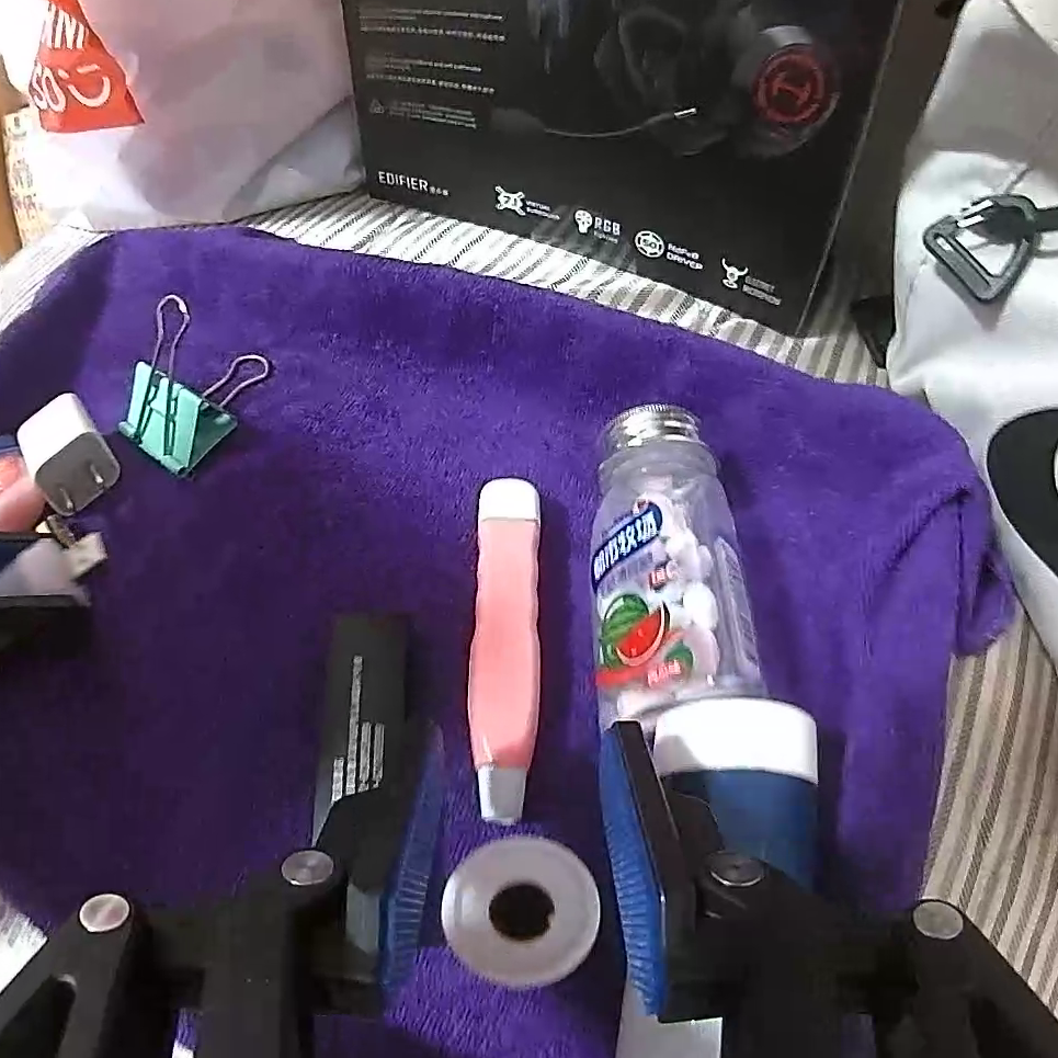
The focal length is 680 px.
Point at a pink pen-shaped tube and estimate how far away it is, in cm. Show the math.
Pixel: (504, 640)
Opposite edges: (470, 649), (541, 652)
Size in the image = √((541 − 470)² + (652 − 649)²) = 71 px
Physical size ≈ 1.7 cm
Distance from the camera = focal length × physical size ÷ size in the image = 680 × 1.7 ÷ 71 = 16.3 cm
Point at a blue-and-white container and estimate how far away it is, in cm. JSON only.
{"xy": [738, 777], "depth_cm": 11.7}
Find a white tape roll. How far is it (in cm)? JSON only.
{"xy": [521, 909], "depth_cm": 11.0}
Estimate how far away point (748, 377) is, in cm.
17.5
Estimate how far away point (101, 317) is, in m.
0.224
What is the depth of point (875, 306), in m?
0.241
